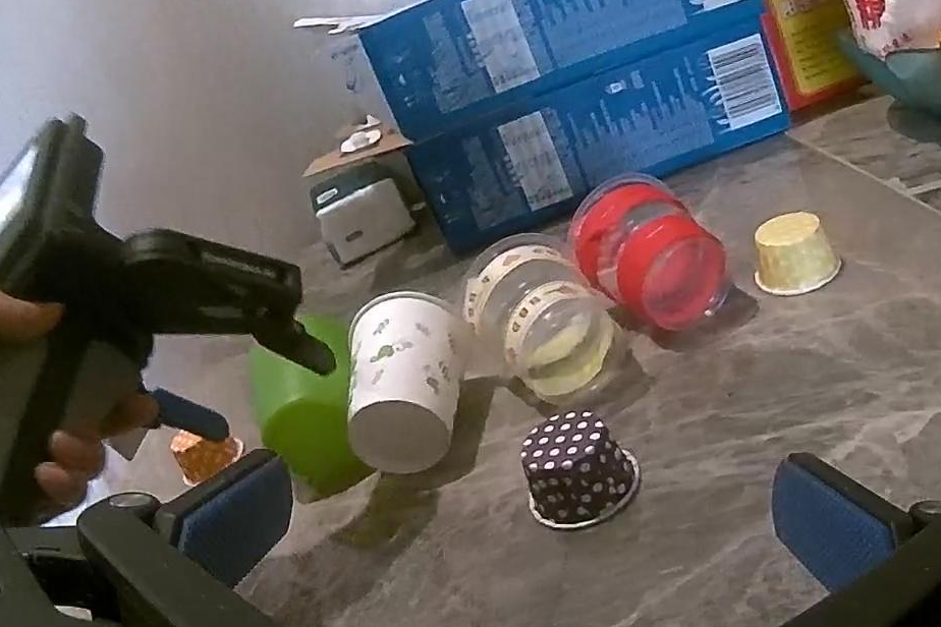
**is the white paper cup @ <409, 340> more than 3 centimetres across
Format: JSON**
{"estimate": true}

**Say right or left: which way should the green cup @ <301, 405> move to be centred horizontally in this photo? Format: JSON**
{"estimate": "right"}

